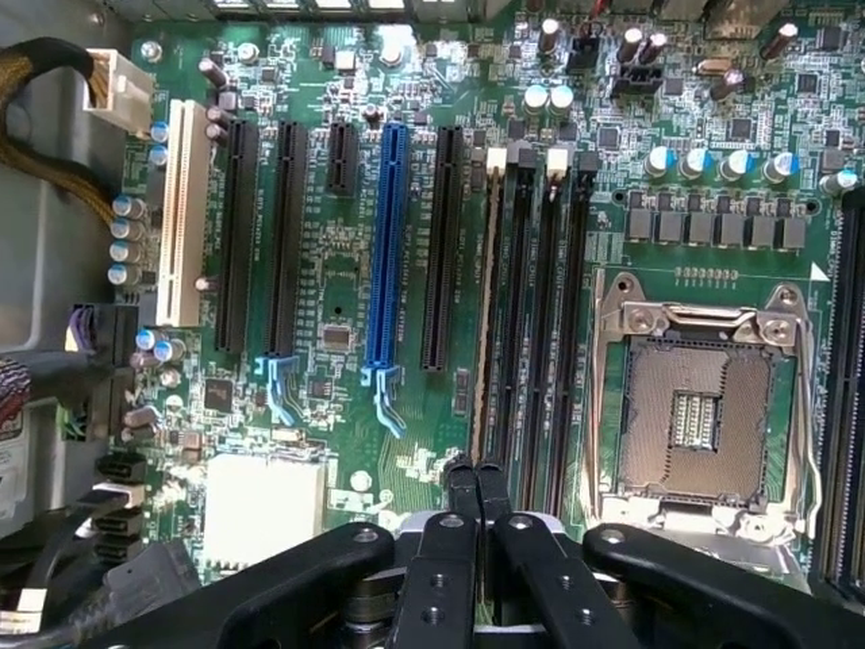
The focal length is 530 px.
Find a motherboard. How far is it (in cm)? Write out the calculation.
Pixel: (530, 239)
Edge pixels: (118, 286), (834, 295)
Span in pixels = √((834 - 118)² + (295 - 286)²) = 716 px
Actual span ≈ 27.4 cm
Distance = focal length × actual span / span in pixels = 530 × 27.4 / 716 = 20.3 cm
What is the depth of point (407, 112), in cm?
20.4
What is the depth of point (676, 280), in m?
0.192
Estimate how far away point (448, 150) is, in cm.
19.4
